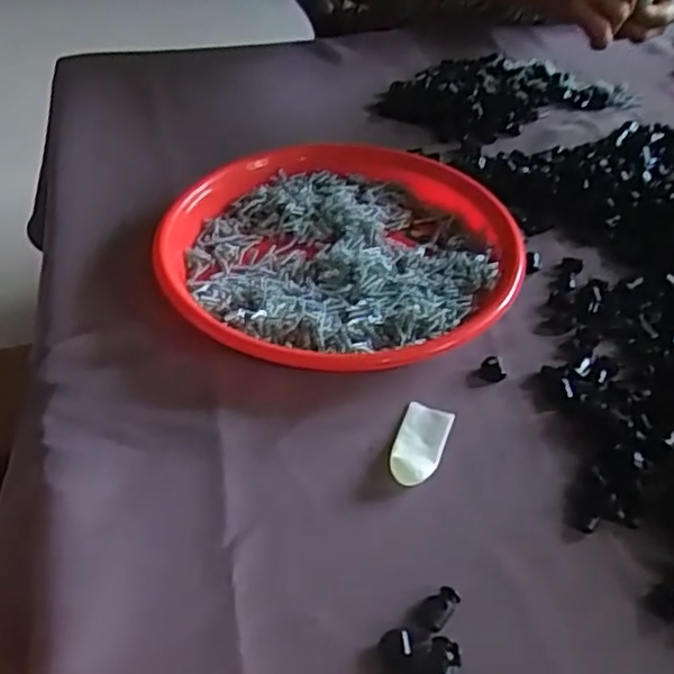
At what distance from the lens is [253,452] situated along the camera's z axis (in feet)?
1.31

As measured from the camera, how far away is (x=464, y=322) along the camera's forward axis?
43.8 cm

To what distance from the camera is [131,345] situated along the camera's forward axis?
44.6 cm

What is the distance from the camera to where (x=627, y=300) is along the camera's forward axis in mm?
475

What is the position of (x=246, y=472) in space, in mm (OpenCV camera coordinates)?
(-47, 71, 390)

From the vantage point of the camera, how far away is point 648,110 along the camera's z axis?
2.136 ft

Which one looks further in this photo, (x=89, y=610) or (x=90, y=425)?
(x=90, y=425)

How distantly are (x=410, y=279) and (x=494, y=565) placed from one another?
0.20 m

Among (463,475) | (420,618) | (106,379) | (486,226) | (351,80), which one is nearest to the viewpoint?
(420,618)

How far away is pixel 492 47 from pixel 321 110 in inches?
7.56

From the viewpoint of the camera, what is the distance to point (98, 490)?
1.241ft

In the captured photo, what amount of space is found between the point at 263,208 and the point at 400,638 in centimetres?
32.2

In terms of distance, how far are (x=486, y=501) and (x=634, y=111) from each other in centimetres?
44.4

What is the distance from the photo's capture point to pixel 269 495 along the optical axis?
380 millimetres

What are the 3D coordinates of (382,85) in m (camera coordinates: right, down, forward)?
(0.043, -0.237, 0.701)

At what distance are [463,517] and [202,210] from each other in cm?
28.6

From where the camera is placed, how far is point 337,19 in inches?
30.92

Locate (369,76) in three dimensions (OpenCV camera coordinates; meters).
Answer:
(0.031, -0.249, 0.711)

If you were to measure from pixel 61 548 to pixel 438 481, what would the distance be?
190 millimetres

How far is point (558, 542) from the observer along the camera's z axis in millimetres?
362

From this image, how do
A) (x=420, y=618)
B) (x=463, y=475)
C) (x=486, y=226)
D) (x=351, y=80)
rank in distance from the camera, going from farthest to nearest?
1. (x=351, y=80)
2. (x=486, y=226)
3. (x=463, y=475)
4. (x=420, y=618)

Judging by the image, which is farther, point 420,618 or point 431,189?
point 431,189

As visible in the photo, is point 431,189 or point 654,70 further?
point 654,70
